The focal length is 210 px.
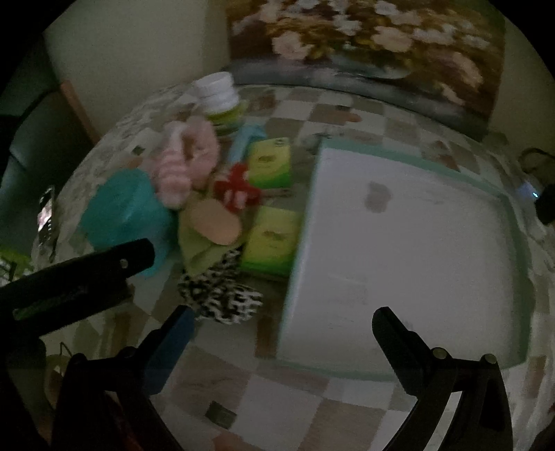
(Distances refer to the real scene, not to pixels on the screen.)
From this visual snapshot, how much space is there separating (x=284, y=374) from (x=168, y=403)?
0.117 metres

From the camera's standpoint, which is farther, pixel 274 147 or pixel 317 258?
pixel 274 147

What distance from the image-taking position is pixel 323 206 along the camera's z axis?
0.688ft

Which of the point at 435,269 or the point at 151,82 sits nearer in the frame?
the point at 435,269

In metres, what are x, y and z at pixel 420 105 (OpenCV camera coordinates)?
(0.271, -0.268, 0.280)

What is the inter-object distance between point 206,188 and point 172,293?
112 mm

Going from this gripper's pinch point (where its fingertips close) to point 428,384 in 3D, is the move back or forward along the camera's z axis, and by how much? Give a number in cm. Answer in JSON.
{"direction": "back", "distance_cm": 8.1}

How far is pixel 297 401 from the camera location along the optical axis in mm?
138

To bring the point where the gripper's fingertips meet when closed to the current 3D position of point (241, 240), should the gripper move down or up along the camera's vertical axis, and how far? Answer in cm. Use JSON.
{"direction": "up", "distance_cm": 3.9}

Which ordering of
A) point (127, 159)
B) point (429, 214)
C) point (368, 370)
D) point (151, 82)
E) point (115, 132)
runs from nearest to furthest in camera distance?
point (368, 370) < point (429, 214) < point (127, 159) < point (115, 132) < point (151, 82)

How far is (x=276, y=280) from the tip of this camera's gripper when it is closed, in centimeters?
4.9

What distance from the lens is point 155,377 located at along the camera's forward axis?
2.34 inches

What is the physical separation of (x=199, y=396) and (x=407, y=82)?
547 mm

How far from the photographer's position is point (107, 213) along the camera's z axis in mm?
135

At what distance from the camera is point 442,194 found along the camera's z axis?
202mm

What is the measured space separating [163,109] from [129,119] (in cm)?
15.4

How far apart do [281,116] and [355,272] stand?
267mm

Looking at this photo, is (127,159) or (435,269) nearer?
(435,269)

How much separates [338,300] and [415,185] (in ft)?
0.547

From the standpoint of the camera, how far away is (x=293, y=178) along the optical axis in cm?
23.7

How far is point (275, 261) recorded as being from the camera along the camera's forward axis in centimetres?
17.0

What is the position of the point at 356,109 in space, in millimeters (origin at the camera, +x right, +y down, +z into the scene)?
(128, -230, 295)

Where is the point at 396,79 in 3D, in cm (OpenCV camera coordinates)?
(21.6, -30.9, 26.5)

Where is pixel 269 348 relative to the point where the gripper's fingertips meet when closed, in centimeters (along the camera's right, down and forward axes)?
(-1.1, 4.9, 3.2)

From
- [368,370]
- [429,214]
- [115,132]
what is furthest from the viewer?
[115,132]

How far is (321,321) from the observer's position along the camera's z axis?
0.165 metres

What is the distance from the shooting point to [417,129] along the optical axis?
263 mm
